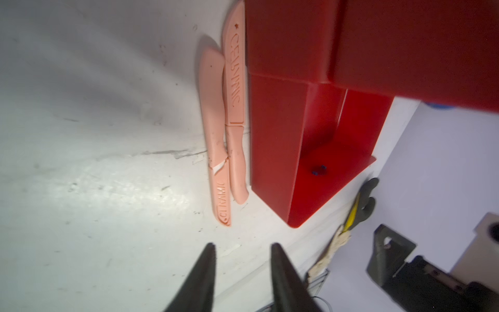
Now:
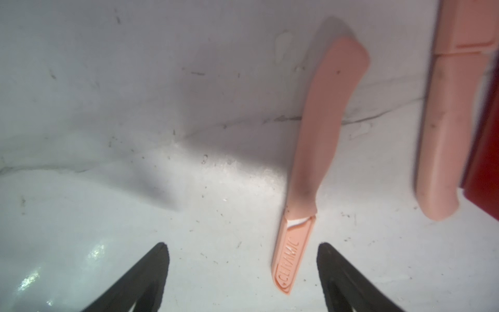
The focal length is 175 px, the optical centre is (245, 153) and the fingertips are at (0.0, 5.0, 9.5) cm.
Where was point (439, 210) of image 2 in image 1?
[241, 197]
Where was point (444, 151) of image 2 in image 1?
[236, 168]
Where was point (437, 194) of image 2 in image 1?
[238, 189]
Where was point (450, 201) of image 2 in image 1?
[244, 192]
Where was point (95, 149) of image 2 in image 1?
out of view
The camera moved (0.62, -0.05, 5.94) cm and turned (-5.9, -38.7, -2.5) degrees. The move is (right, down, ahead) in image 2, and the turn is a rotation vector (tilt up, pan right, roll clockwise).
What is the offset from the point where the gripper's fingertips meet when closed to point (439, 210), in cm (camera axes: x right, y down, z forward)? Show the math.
Same point in image 1: (241, 197)
Lens distortion: small
Corrected for the turn = (241, 197) rotated by (5.9, 38.7, 2.5) degrees = (375, 189)
Shift in x = 375 − 439 = -64 px
Pixels from centre = 375 − 245 = 130 px
Depth = (focal length × move right − pixels from centre × move ahead) ÷ shift = (175 × 0.62 − 130 × 5.94) ÷ (-64) = (108.5 − 772.2) ÷ (-64) = -663.7 ÷ (-64) = 10.4 cm
Right of the camera ≈ 11.5 cm
Down from the camera ≈ 3.2 cm
Offset = (right, down, depth) − fingertips = (11.5, 3.2, 10.4) − (0.0, 5.0, 9.5) = (11.5, -1.8, 0.9) cm
Between the fingers? no
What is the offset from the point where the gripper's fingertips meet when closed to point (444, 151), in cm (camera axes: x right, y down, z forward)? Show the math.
Same point in image 1: (236, 168)
Lens distortion: small
Corrected for the turn = (236, 168) rotated by (5.9, 38.7, 2.5) degrees = (370, 153)
Shift in x = 370 − 444 = -74 px
Pixels from centre = 370 − 245 = 125 px
Depth = (focal length × move right − pixels from centre × move ahead) ÷ shift = (175 × 0.62 − 125 × 5.94) ÷ (-74) = (108.5 − 742.5) ÷ (-74) = -634 ÷ (-74) = 8.6 cm
Right of the camera = (x − centre x) × depth ÷ focal length = (444 − 245) × 8.6 ÷ 175 = 9.8 cm
Down from the camera = (y − centre y) × depth ÷ focal length = (151 − 153) × 8.6 ÷ 175 = -0.1 cm
Offset = (right, down, depth) − fingertips = (9.8, -0.1, 8.6) − (0.0, 5.0, 9.5) = (9.8, -5.1, -0.9) cm
Between the fingers? no
